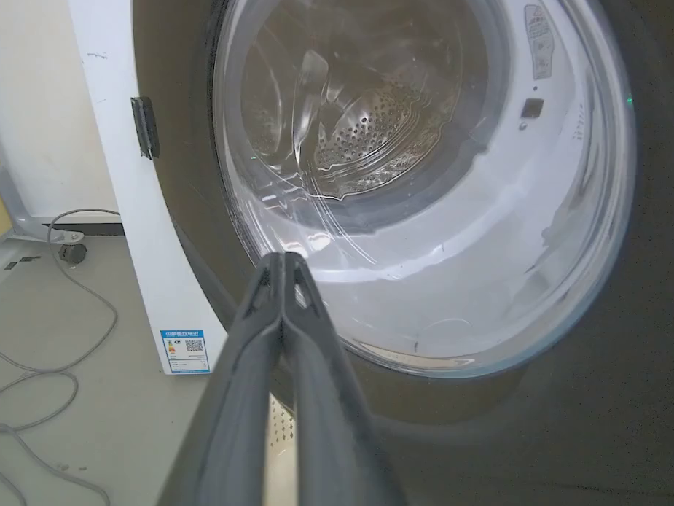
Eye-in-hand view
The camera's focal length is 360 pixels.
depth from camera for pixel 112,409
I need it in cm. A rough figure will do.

57cm

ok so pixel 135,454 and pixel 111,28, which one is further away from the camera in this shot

Pixel 135,454

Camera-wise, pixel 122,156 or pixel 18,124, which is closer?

Pixel 122,156

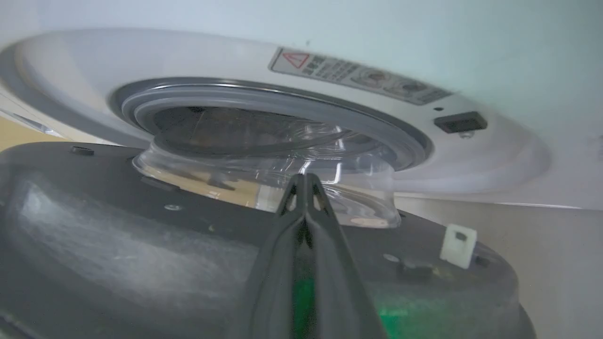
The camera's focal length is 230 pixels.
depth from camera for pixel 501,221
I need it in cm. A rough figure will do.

47cm

